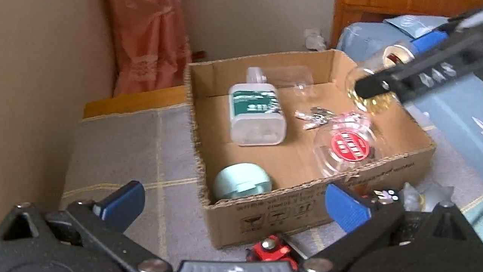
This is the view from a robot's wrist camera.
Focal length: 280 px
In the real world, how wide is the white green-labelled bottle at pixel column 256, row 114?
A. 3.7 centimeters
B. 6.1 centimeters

B

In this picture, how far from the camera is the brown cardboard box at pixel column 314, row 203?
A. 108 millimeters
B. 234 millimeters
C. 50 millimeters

B

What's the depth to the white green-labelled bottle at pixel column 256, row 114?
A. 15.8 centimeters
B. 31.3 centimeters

B

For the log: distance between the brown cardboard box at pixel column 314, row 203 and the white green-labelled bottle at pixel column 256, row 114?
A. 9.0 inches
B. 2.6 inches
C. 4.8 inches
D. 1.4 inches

C

